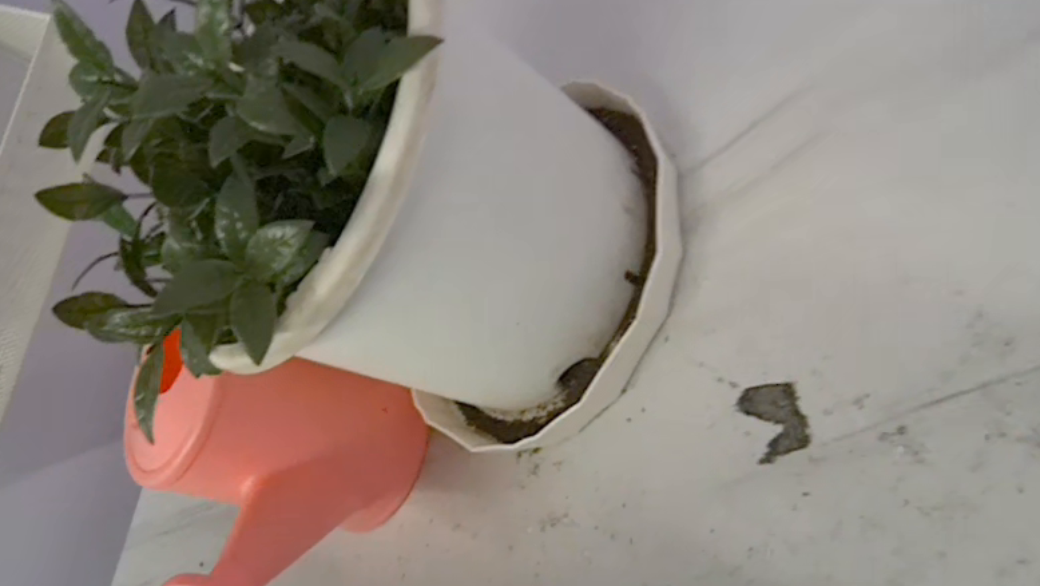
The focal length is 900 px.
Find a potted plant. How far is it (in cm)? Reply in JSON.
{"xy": [366, 202], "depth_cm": 27.2}
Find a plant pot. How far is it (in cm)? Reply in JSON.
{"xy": [464, 292], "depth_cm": 31.9}
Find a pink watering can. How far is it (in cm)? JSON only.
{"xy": [294, 442], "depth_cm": 40.5}
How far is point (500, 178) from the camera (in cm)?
31.1
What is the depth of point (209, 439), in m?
0.382
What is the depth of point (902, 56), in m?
0.316
